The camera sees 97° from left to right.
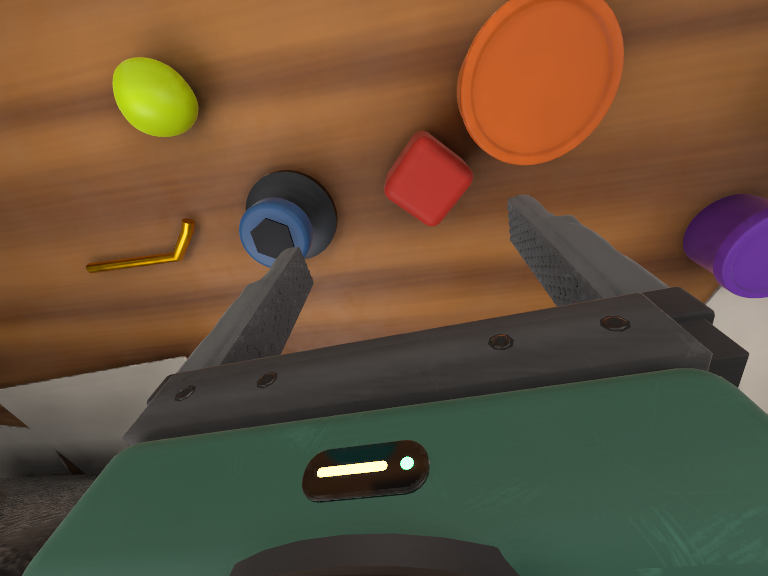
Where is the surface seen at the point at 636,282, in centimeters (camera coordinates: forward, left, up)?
(8.8, -6.5, 0.1)

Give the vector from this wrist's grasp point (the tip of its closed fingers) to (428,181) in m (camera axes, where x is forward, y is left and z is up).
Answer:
(0.041, -0.019, 0.046)

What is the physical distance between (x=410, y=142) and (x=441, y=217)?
5.5 centimetres

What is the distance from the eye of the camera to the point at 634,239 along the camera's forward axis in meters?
0.29

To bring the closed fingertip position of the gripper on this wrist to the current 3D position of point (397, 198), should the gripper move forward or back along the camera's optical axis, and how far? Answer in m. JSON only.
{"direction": "forward", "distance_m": 0.049}

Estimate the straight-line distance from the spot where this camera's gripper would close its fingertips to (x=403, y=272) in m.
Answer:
0.13

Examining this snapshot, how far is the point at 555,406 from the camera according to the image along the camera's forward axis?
51 millimetres

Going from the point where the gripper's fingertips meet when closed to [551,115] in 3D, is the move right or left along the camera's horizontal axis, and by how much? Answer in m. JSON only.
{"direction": "right", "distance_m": 0.085}

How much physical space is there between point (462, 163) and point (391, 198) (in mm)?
52

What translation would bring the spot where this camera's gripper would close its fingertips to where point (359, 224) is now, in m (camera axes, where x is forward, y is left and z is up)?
(0.109, 0.031, 0.031)

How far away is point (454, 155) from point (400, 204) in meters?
0.05

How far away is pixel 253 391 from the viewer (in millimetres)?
73

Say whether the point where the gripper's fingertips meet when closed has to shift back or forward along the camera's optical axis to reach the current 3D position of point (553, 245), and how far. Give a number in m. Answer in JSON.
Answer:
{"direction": "back", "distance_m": 0.067}

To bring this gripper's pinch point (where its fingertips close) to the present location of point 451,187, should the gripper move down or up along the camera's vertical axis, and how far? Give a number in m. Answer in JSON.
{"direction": "up", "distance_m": 0.043}

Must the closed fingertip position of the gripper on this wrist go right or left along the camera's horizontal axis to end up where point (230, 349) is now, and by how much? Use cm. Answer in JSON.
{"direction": "left", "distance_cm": 6.1}

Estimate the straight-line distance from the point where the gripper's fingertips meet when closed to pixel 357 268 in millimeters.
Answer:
135

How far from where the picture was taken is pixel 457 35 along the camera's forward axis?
8.83 inches

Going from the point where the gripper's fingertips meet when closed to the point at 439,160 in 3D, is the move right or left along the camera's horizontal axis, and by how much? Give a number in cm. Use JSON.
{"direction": "right", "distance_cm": 2.5}

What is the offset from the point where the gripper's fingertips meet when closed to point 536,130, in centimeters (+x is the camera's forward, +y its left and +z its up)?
(1.4, -7.8, 6.7)

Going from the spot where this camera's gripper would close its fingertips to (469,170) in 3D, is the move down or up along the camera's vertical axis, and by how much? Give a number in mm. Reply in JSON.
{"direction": "up", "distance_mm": 53}
